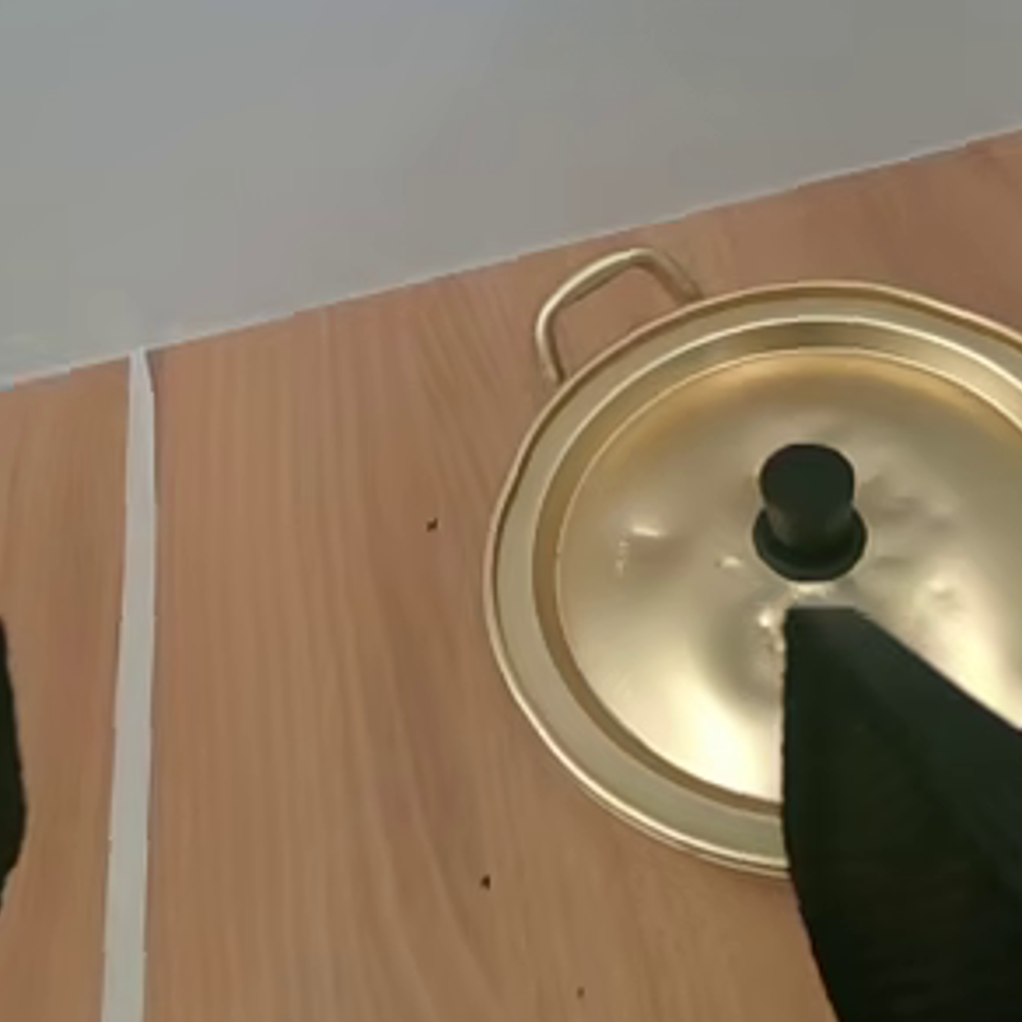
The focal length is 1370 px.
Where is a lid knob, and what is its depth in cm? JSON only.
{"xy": [810, 537], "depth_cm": 32.4}
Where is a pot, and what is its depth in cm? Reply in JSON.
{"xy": [873, 449], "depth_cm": 35.6}
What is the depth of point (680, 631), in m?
0.33
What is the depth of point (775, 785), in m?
0.31
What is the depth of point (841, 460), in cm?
32.7
